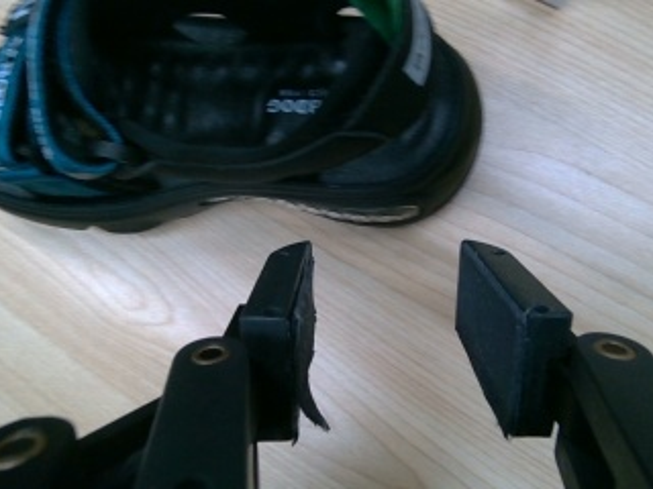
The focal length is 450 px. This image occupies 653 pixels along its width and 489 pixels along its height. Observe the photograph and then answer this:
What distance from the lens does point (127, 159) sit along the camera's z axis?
0.108 metres

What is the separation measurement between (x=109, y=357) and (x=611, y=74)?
22.6 cm

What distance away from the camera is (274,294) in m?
0.080

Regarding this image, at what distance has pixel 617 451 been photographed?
0.169ft

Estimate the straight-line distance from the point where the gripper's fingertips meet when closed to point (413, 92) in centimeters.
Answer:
4.3

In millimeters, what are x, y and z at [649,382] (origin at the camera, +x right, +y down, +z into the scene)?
(45, 19, 59)

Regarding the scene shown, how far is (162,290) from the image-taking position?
184mm

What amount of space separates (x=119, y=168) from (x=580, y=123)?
0.513 feet

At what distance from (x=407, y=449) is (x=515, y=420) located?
0.095 m

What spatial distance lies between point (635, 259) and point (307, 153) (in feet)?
0.414

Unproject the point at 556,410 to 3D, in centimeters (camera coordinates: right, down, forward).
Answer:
(3.8, 2.8, 7.2)

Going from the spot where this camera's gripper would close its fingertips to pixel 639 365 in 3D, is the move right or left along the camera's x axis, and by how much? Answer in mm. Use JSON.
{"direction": "right", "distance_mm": 31}

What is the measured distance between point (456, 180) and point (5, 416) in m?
0.204

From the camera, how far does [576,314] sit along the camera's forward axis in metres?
0.153

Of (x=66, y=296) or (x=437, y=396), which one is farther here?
(x=66, y=296)

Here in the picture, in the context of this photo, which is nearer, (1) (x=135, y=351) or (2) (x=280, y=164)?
(2) (x=280, y=164)

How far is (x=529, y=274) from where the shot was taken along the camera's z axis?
0.081 meters

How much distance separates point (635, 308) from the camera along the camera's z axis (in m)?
0.150

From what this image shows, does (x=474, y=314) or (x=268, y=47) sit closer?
(x=474, y=314)

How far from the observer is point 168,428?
0.184 ft

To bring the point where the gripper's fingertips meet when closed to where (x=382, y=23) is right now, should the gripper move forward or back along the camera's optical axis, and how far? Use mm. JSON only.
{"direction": "back", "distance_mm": 24}

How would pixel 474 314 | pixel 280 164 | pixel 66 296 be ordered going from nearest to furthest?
1. pixel 474 314
2. pixel 280 164
3. pixel 66 296

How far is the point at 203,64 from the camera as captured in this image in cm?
16.2

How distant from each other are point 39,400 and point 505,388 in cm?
19.1

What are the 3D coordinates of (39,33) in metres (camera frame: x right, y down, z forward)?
(-0.062, -0.046, 0.099)

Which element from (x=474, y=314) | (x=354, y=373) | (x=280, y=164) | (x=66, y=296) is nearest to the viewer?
(x=474, y=314)

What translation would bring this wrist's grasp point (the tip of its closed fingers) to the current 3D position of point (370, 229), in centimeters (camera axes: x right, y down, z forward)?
(0.2, -1.2, 5.9)
